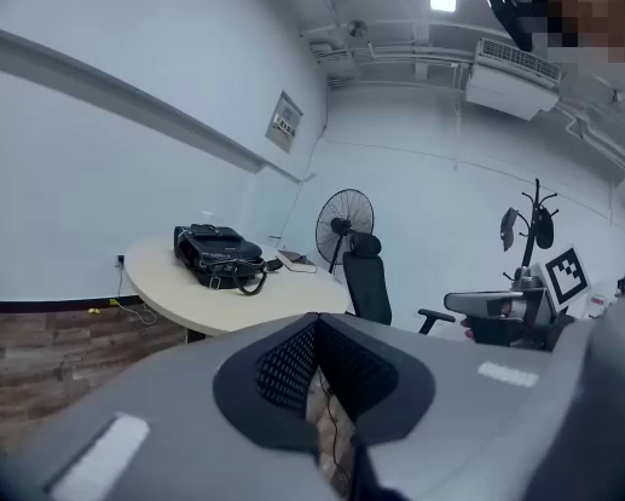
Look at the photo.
**Question:** Let me know the depth of pixel x=312, y=195.
[A] 1.2 meters
[B] 2.2 meters
**Answer:** [B] 2.2 meters

**Question:** how far is it pixel x=261, y=230 to pixel x=340, y=140
[A] 3.0 meters
[B] 12.0 meters
[C] 6.0 meters
[D] 1.5 meters
**Answer:** [D] 1.5 meters

**Question:** What distance is pixel x=347, y=264 from the camera at?
[A] 2.1 meters
[B] 1.0 meters
**Answer:** [B] 1.0 meters

**Question:** Tell me the distance between the camera and pixel x=474, y=277.
[A] 0.8 meters
[B] 1.5 meters
**Answer:** [B] 1.5 meters

**Question:** Is pixel x=340, y=140 in excess of 3 meters from the lens?
[A] Yes
[B] No
**Answer:** [B] No

